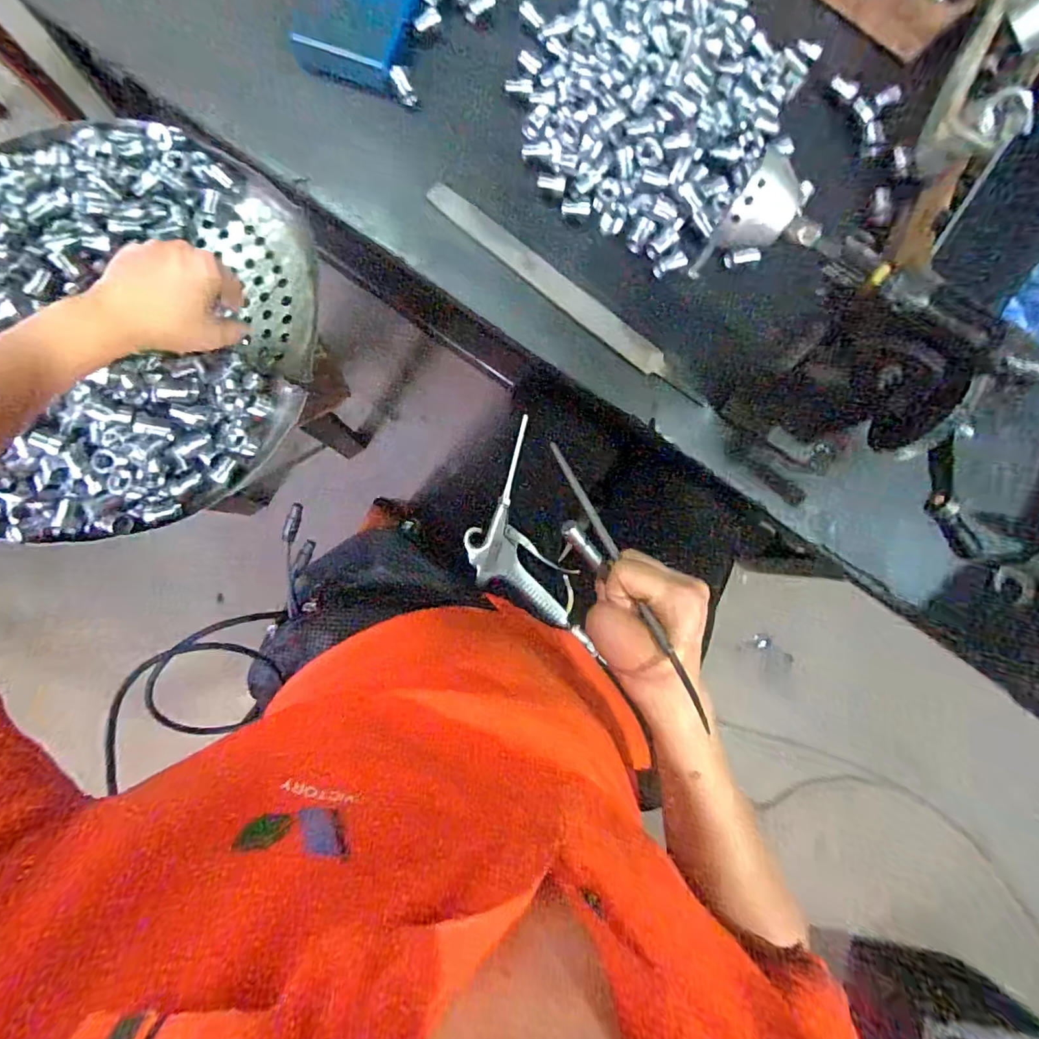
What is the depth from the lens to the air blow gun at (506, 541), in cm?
49.3
